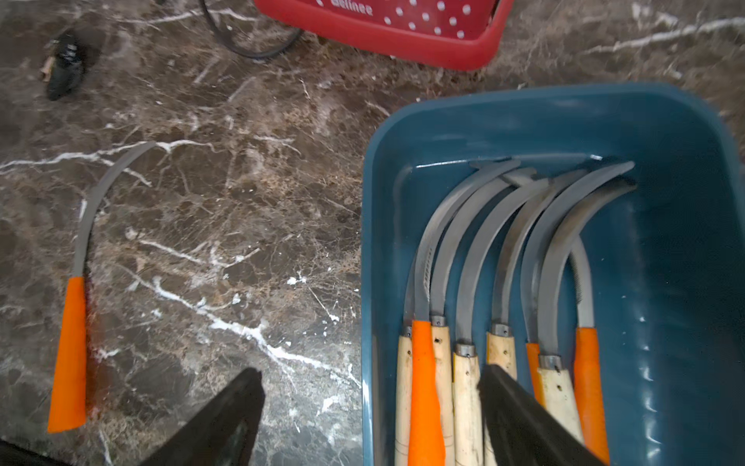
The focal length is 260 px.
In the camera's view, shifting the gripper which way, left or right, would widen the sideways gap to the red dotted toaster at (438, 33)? left
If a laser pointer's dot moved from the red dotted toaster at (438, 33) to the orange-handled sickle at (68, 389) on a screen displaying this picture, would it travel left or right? left
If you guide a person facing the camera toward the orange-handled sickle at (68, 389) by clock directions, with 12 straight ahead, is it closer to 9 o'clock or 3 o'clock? 3 o'clock
